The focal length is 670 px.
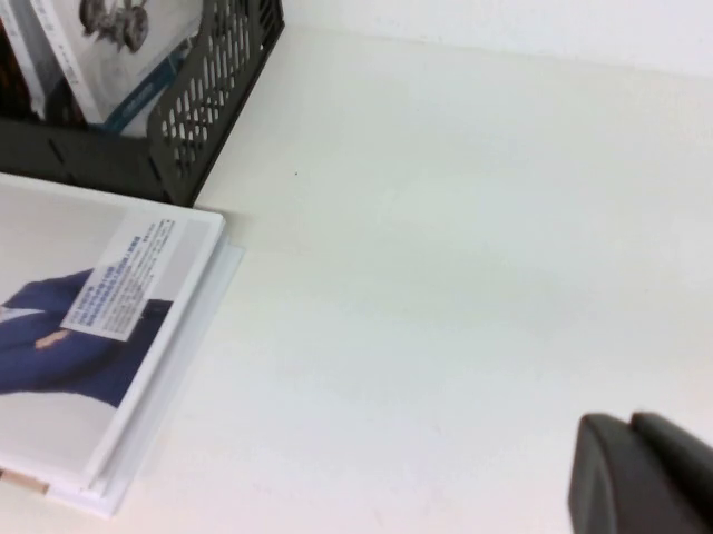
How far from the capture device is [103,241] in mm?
503

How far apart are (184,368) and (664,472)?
40.7cm

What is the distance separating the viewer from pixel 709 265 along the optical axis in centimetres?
50.0

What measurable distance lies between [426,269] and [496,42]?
0.262 meters

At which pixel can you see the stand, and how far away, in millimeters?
(212, 78), 546 millimeters

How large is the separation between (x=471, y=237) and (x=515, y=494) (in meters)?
0.197

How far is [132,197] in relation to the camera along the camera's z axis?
1.732 ft

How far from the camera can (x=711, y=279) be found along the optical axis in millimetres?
493

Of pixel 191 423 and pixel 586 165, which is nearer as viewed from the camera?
pixel 191 423

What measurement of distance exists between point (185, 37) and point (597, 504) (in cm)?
56.3

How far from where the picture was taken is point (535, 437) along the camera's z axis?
1.413 ft

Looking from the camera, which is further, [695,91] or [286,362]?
[695,91]

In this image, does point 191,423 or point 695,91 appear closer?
point 191,423

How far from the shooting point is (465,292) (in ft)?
1.619

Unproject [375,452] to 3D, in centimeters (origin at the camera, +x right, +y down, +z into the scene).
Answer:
(1.4, 10.8, 42.9)

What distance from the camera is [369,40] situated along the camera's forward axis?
65.4 cm

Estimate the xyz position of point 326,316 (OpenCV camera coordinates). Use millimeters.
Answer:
(-20, 25, 486)

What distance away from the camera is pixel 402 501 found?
411mm
